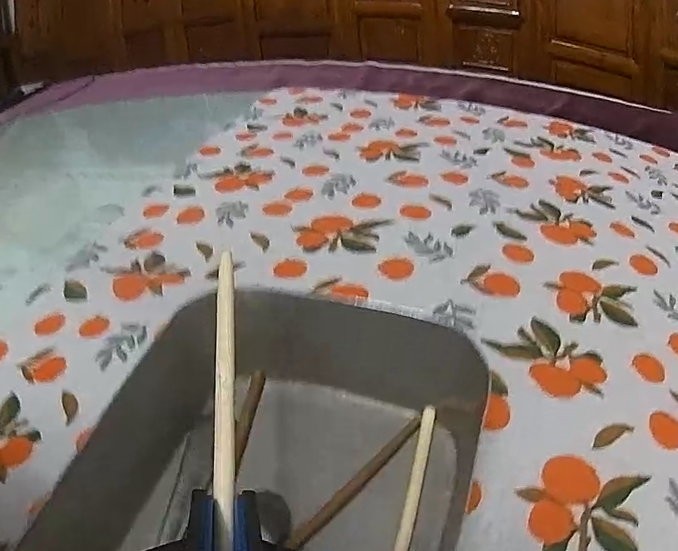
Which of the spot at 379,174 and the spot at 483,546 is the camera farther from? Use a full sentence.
Of the spot at 379,174 and the spot at 483,546, the one farther from the camera is the spot at 379,174.
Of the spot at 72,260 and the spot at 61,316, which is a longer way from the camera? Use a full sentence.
Given the spot at 72,260 and the spot at 61,316, the farther one from the lens is the spot at 72,260.
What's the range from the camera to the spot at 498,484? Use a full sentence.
Looking through the camera, the spot at 498,484 is about 18.8cm away.
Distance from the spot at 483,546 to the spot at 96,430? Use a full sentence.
The Euclidean distance from the spot at 96,430 to the spot at 483,546 measures 14.7cm.
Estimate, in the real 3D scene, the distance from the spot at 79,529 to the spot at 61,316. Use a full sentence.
Between the spot at 79,529 and the spot at 61,316, the distance is 17.7cm.
